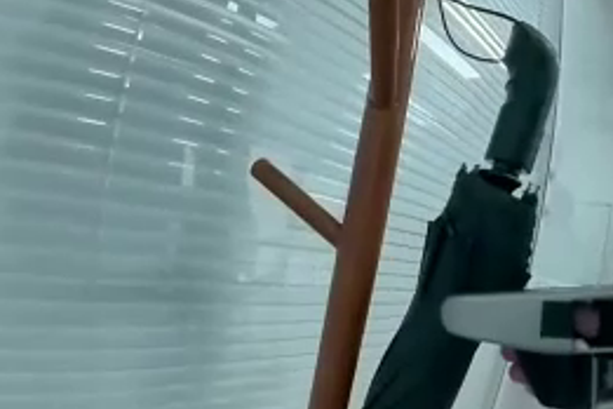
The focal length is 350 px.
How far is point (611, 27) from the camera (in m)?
1.179
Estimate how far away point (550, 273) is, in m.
0.942
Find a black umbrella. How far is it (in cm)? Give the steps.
Pixel: (477, 250)
Endpoints: (432, 223), (528, 260)
Size in pixels = sqrt((528 - 432)**2 + (260 - 223)**2) = 103 px
Physical size ~ 6.6 cm
Depth = focal length * physical size / size in pixels = 350 * 6.6 / 103 = 22.4 cm
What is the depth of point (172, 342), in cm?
32.6
